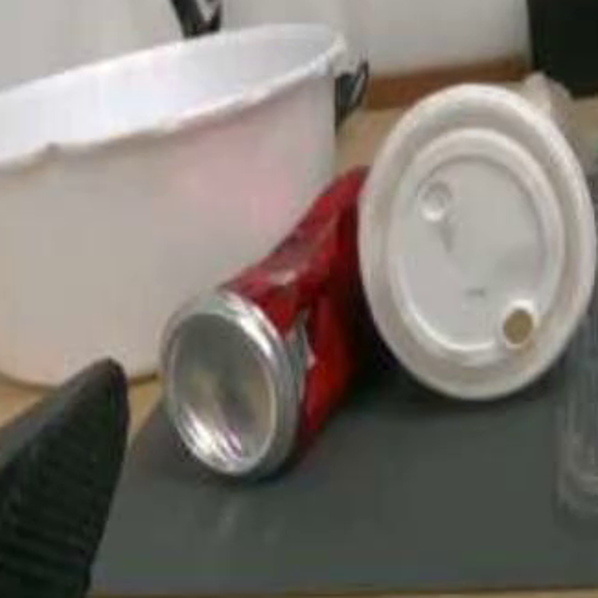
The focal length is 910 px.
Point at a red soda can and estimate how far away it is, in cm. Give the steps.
Pixel: (267, 350)
Endpoints: (244, 270), (347, 393)
Apparent size = √((347 - 244)² + (393 - 270)²) = 160 px
True size ≈ 5.7 cm
Depth = focal length · true size / apparent size = 910 · 5.7 / 160 = 32.4 cm
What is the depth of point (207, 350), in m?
0.320
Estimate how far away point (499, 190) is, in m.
0.331
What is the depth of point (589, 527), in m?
0.280
